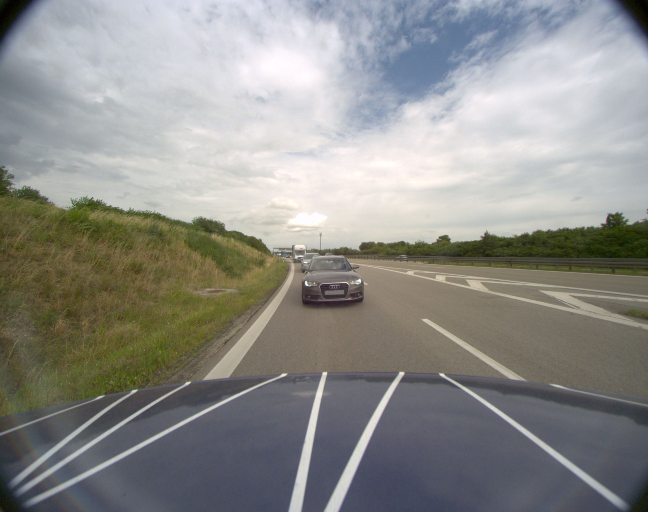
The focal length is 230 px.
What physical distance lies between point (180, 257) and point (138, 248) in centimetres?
267

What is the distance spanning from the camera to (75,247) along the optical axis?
8.26 m

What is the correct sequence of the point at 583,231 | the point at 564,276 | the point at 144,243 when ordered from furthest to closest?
1. the point at 583,231
2. the point at 564,276
3. the point at 144,243

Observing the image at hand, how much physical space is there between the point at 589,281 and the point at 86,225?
23.0 metres

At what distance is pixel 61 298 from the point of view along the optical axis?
19.3 feet

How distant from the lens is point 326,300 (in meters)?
6.28

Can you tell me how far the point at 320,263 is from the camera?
8357 mm

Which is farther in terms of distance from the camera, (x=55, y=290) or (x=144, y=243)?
(x=144, y=243)

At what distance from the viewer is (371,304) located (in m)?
7.28

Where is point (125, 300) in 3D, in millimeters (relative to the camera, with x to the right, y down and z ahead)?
(-6271, 1318, 7144)

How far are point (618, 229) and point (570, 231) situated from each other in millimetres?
4640

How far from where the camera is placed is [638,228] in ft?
85.7

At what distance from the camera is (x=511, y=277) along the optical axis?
12912 millimetres

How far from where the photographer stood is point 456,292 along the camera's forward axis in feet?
29.4

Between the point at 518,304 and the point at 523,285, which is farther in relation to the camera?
the point at 523,285

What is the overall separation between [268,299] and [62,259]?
6.56m

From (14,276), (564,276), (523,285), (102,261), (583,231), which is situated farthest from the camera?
(583,231)

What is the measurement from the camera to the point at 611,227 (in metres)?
30.2

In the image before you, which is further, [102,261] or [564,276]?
[564,276]

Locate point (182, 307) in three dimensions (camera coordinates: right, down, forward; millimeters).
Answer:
(-4888, 1670, 7775)

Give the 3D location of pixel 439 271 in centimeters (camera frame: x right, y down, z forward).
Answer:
(863, 101, 1712)

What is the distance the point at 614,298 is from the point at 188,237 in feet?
80.1

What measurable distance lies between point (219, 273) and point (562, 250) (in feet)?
141
